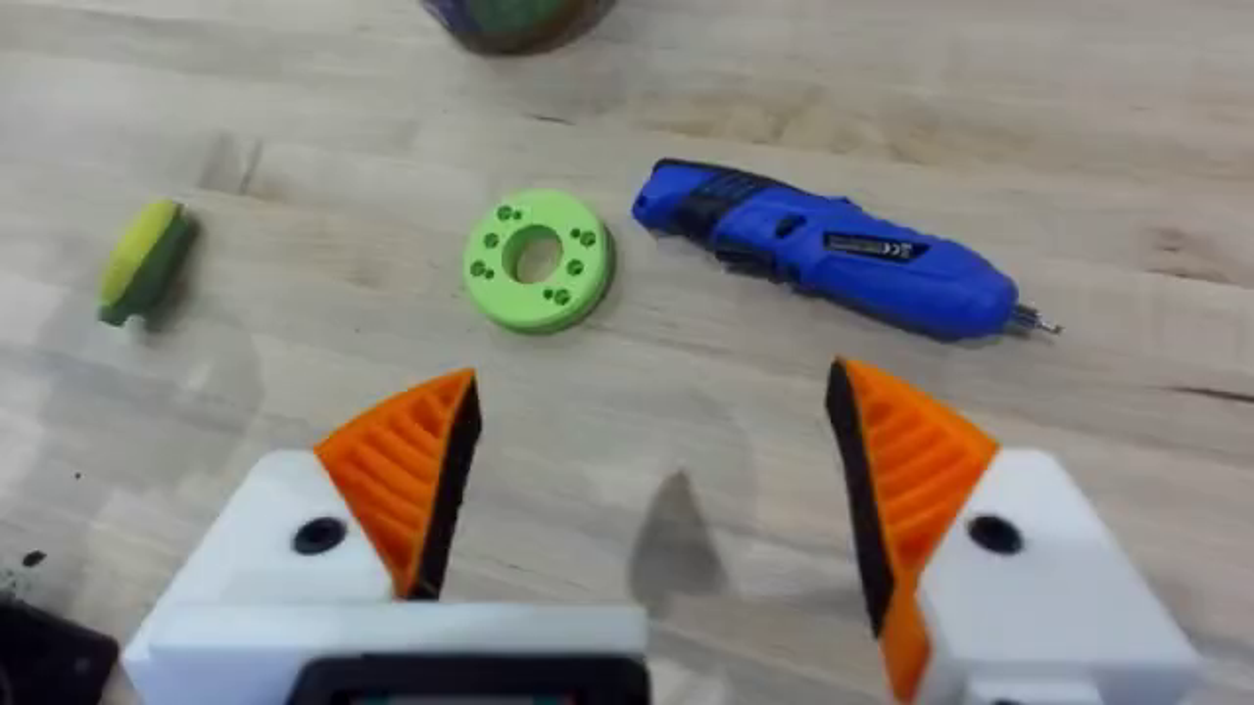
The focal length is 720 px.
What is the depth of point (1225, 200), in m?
0.373
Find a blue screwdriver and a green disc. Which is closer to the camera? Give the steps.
Blue screwdriver: at (790, 235), depth ≈ 37.2 cm
Green disc: at (537, 306), depth ≈ 41.2 cm
Comparison: 37.2 < 41.2
Answer: blue screwdriver
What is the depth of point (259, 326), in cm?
47.0
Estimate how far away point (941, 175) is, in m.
0.407
